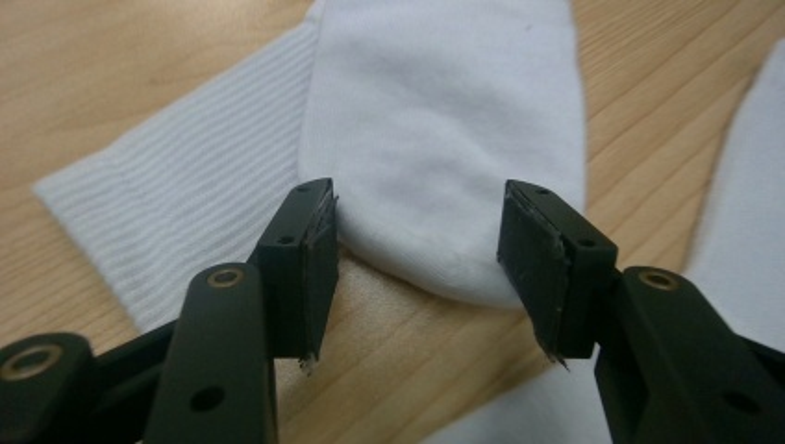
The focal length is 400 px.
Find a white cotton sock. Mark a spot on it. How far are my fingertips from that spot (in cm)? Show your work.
Where the fingertips would meet: pixel (428, 229), depth: about 11.2 cm
White cotton sock: pixel (445, 111), depth: about 11.6 cm
Forward = object depth - fingertip depth = 11.6 - 11.2 = 0.4 cm
Right of the fingertips: about 0.5 cm
Down from the fingertips: about -3.4 cm
Distance = sqrt(forward^2 + right^2 + down^2) = sqrt(0.4^2 + 0.5^2 + (-3.4)^2) = 3.5 cm
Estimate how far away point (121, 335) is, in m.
0.106
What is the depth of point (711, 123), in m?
0.134
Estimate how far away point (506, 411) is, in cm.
10.3
